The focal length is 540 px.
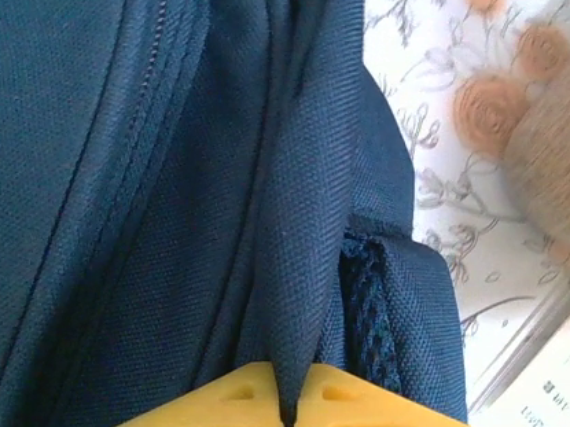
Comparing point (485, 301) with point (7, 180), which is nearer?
point (7, 180)

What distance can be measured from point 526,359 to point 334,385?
0.172 metres

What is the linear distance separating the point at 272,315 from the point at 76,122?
0.070 m

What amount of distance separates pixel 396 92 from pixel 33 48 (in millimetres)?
140

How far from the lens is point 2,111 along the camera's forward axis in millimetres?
126

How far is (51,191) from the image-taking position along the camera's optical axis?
123 millimetres

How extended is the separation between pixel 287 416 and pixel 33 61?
104 mm

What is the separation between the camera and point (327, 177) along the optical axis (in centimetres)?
9.5

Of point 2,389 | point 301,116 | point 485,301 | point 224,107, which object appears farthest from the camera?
point 485,301

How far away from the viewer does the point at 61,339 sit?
5.16 inches

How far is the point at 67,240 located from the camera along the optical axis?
0.123 metres

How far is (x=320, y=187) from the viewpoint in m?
0.094

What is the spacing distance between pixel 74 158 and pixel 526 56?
7.89 inches

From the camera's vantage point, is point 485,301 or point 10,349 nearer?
point 10,349

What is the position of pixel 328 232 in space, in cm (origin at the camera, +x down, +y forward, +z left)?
(0.3, 9.3, -0.8)

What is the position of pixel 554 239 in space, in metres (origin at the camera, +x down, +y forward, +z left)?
(0.011, 0.233, -0.117)

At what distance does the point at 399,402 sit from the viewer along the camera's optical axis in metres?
0.076

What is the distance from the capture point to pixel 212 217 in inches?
5.32

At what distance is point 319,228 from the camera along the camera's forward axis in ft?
0.303

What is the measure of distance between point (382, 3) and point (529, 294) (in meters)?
0.137

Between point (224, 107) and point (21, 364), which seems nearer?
point (21, 364)

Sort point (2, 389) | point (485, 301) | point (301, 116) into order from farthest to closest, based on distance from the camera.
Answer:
point (485, 301) → point (2, 389) → point (301, 116)

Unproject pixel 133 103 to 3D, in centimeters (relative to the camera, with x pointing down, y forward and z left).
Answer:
(-2.7, 13.0, 3.7)
